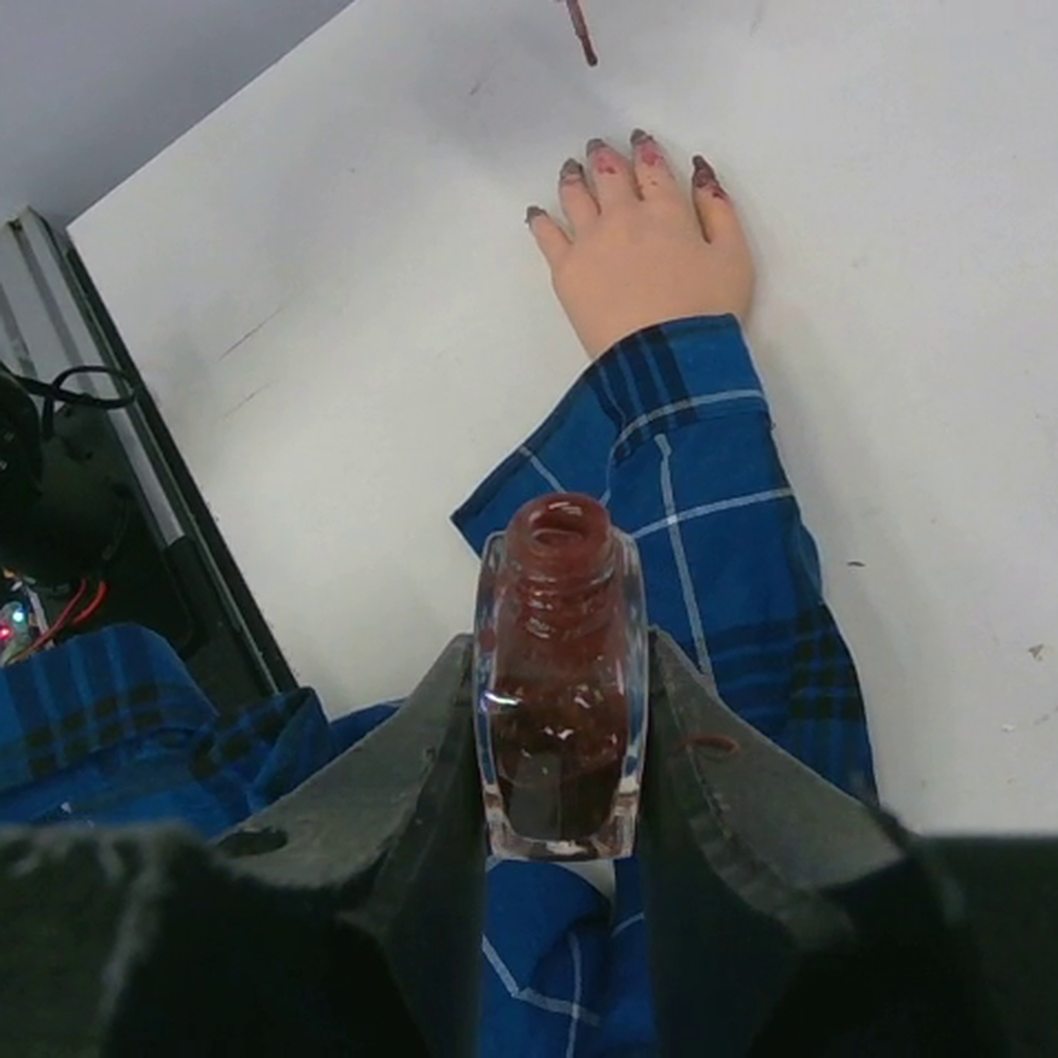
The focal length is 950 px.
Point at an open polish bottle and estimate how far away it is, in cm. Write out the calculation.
Location: (558, 560)
Edge pixels: (560, 494), (560, 860)
Span in the image = 860 - 494 = 366 px
True span ≈ 4.8 cm
Distance from the camera = focal length * true span / span in the image = 950 * 4.8 / 366 = 12.5 cm
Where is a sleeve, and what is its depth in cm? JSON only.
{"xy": [675, 474], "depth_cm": 33.7}
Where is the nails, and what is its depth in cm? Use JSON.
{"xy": [598, 148], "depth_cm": 46.8}
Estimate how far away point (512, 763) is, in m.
0.116
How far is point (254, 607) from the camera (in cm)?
44.8
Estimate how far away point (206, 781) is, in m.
0.254
